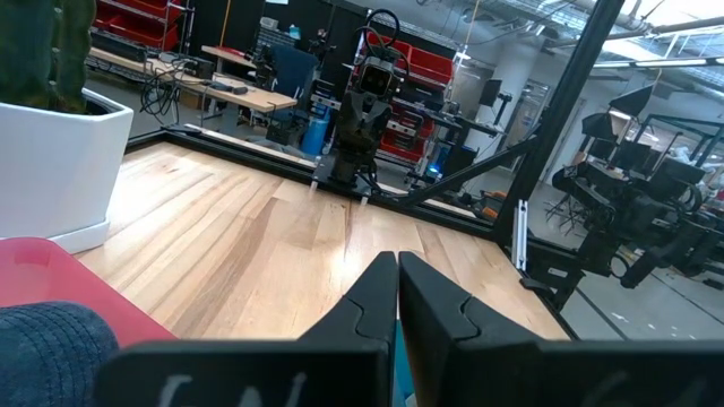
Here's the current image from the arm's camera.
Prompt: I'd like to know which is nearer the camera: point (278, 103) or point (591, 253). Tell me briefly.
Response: I'd say point (591, 253).

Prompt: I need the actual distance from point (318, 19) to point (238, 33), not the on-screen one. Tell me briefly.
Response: I'd say 1.05 m.

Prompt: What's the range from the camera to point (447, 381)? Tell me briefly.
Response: Its depth is about 0.06 m.

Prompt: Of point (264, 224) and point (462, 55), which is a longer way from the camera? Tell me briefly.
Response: Point (462, 55) is deeper.

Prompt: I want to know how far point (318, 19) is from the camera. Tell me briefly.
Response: Around 4.75 m.

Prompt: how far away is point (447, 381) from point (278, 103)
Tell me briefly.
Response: roughly 2.21 m

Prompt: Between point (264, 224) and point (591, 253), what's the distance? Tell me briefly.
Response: Approximately 0.73 m.

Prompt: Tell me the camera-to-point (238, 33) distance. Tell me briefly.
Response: 4.71 m, roughly.

